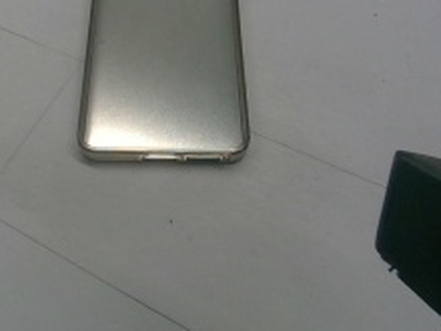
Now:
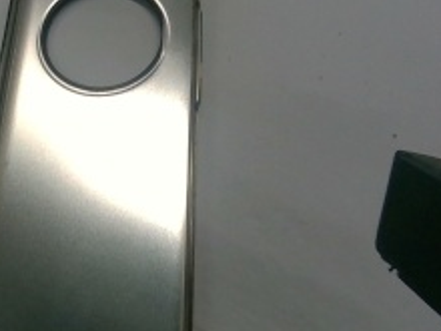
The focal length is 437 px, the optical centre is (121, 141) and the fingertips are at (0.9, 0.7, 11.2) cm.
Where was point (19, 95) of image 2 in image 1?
[106, 0]
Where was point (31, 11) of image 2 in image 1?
out of view
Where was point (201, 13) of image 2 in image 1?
out of view
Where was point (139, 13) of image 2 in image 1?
out of view
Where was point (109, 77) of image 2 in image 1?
out of view
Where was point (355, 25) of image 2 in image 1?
out of view
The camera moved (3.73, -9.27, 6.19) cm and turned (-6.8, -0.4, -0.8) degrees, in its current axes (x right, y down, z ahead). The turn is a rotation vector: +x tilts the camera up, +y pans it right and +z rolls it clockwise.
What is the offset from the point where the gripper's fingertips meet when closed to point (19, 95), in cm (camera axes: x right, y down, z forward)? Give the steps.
Same point in image 1: (106, 0)
Lens distortion: small
Corrected for the turn = (106, 0) rotated by (6.8, 0.4, 0.8) degrees = (111, -60)
Parallax in y = -60 - 95 = -155 px
Pixels from centre = -60 - 141 = -201 px
Depth = (focal length * move down - pixels from centre * move ahead) / parallax = (437 * (-9.27) - (-201) * 6.19) / (-155) = (-4050.99 - (-1244.19)) / (-155) = -2806.8 / (-155) = 18.1 cm
Right of the camera = (x - centre x) * depth / focal length = (19 - 121) * 18.1 / 437 = -4.2 cm
Down from the camera = (y - centre y) * depth / focal length = (95 - 141) * 18.1 / 437 = -1.9 cm
Offset = (right, down, depth) - fingertips = (-4.2, -1.9, 18.1) - (0.9, 0.7, 11.2) = (-5.1, -2.6, 6.9) cm
Is that point where the fingertips would close? no
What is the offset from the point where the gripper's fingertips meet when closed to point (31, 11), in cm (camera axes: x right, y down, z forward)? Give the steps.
Same point in image 1: out of view, so can't triangulate
Estimated depth ~ 19.7 cm
Right of the camera = (x - centre x) * depth / focal length = (31 - 121) * 19.7 / 437 = -4.1 cm
Down from the camera = (y - centre y) * depth / focal length = (11 - 141) * 19.7 / 437 = -5.9 cm
Offset = (right, down, depth) - fingertips = (-4.1, -5.9, 19.7) - (0.9, 0.7, 11.2) = (-5.0, -6.6, 8.5) cm
Is that point where the fingertips would close? no
